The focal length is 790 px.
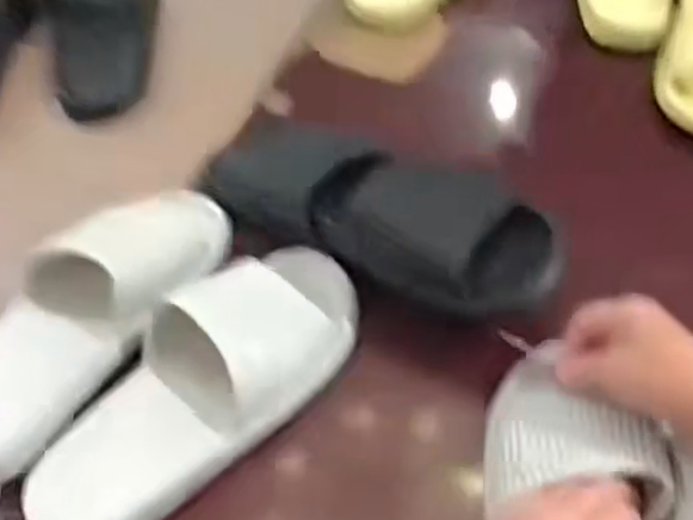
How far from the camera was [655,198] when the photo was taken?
1.871 ft

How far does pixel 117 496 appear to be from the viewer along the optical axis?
20.79 inches

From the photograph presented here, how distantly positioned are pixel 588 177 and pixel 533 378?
0.573 feet

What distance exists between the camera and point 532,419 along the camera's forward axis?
0.487 metres

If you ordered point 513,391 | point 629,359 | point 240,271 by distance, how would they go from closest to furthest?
point 629,359 < point 513,391 < point 240,271

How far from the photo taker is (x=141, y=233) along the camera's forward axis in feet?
1.967

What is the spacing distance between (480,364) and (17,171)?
0.486 meters

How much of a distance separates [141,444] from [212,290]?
115mm

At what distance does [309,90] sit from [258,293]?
304 mm

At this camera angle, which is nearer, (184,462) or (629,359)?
(629,359)

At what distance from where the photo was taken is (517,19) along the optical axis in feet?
2.810

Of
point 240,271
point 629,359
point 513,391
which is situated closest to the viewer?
point 629,359

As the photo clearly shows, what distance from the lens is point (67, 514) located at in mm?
523

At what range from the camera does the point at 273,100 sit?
0.795 meters

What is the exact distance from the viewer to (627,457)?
43.3 cm

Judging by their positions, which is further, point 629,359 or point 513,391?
point 513,391

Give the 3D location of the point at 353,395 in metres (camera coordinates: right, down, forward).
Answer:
(0.008, 0.106, 0.599)

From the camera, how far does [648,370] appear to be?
1.404 ft

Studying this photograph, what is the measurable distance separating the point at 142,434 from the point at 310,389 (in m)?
0.117

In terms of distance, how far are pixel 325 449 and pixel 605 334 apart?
0.787ft

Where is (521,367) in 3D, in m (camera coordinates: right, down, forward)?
(0.122, 0.075, 0.526)

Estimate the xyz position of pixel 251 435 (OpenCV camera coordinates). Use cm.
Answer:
(-6.4, 12.3, 54.4)
